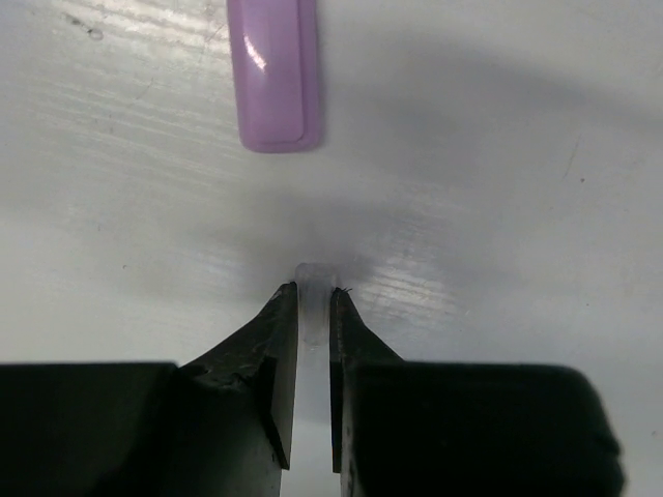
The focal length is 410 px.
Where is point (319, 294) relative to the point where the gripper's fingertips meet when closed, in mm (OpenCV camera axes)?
(2, -1, 2)

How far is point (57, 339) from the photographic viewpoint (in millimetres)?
152

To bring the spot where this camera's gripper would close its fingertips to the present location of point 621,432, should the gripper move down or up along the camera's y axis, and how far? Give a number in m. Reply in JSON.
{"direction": "down", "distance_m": 0.069}

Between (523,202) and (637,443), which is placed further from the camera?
(637,443)

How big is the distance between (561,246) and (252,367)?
0.128 metres

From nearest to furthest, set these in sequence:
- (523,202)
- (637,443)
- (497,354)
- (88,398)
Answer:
(88,398), (523,202), (497,354), (637,443)

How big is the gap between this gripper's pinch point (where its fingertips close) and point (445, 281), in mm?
50

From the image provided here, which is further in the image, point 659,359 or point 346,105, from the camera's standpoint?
point 659,359

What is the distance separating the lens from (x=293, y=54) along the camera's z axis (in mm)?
108

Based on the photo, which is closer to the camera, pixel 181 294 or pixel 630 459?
pixel 181 294

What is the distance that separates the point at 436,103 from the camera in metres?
0.129

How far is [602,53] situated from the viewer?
126 millimetres

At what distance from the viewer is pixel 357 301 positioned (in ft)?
0.507

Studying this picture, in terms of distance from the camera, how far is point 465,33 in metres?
0.122

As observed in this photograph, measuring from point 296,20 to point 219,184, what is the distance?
5.6cm

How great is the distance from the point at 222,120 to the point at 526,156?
0.333ft

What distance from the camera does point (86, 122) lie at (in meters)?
0.124

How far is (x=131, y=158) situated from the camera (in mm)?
129

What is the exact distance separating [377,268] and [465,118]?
59mm

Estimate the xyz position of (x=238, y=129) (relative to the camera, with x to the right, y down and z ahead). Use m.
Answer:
(-0.028, -0.037, 0.123)

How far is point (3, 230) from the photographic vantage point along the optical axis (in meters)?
0.135

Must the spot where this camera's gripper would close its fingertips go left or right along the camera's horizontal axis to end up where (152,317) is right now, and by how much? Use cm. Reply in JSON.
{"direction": "left", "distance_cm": 6.1}

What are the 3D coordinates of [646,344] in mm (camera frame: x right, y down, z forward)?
(134, 39, 171)

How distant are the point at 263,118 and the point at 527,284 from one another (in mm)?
115

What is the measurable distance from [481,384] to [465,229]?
4.72 inches

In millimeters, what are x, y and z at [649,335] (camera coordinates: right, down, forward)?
(134, 35, 170)

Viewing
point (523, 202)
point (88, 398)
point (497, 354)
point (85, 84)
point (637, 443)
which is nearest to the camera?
point (88, 398)
